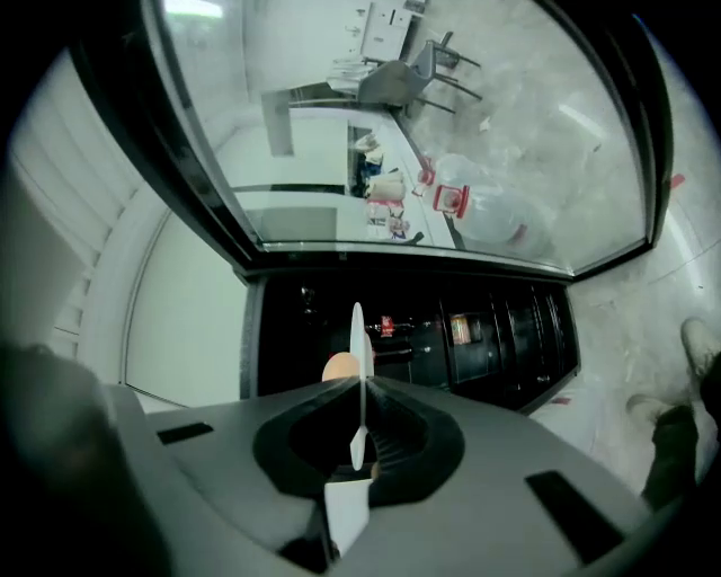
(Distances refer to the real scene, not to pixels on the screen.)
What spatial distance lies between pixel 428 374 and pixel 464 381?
0.194 m

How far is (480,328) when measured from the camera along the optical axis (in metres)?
0.609

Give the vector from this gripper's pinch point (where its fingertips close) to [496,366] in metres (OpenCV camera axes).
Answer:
(0.573, 0.265, 0.483)

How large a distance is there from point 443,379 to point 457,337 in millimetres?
165

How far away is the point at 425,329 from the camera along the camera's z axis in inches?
20.50

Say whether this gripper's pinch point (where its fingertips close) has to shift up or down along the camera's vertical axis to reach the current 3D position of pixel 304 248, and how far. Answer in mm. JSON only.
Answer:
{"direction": "up", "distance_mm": 120}

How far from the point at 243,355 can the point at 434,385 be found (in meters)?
0.543

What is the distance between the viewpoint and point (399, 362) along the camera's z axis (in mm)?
479

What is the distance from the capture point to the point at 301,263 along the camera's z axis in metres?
0.266

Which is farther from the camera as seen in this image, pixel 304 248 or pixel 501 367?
pixel 501 367

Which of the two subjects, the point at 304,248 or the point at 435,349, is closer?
the point at 304,248

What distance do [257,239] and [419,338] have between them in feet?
1.620

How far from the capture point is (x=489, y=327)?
2.059 ft

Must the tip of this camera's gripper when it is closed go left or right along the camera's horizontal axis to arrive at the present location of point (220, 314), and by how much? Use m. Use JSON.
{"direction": "left", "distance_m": 0.865}

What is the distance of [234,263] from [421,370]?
551 mm

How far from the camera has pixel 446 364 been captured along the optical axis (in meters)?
0.526

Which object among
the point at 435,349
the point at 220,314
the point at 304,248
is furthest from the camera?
the point at 220,314

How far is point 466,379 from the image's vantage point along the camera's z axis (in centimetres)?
55.4

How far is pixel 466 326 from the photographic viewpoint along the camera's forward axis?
0.595m

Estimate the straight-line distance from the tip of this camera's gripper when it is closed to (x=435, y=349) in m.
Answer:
0.499

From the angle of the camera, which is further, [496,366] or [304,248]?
[496,366]

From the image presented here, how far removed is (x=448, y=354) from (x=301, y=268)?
0.535 m

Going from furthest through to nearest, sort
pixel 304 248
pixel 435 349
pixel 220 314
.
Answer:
pixel 220 314 → pixel 435 349 → pixel 304 248

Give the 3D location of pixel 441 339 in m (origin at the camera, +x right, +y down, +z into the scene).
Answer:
(0.258, 0.158, 0.532)

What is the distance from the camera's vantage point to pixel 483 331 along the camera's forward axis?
61.7cm

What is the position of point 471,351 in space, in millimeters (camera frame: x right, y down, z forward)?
(422, 229, 587)

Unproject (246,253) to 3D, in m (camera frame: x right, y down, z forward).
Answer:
(-0.168, -0.057, 0.213)
